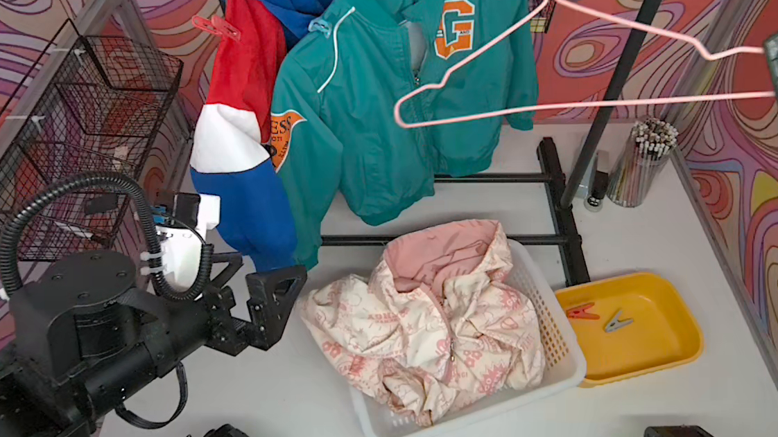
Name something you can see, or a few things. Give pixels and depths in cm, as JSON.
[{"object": "red clothespin on pink jacket", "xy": [582, 311], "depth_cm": 91.8}, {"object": "black clothes rack", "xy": [568, 192], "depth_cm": 99.4}, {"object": "red clothespin on blue jacket", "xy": [225, 28], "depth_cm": 54.8}, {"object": "cup of pencils", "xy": [651, 141], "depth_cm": 94.9}, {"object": "small black bottle", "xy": [600, 185], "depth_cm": 105.5}, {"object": "yellow plastic tray", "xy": [622, 327], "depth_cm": 90.7}]
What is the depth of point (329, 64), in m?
0.641
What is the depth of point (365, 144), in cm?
77.1
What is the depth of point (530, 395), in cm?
75.5
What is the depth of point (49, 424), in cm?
33.4
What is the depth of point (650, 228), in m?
1.048
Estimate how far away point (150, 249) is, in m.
0.418
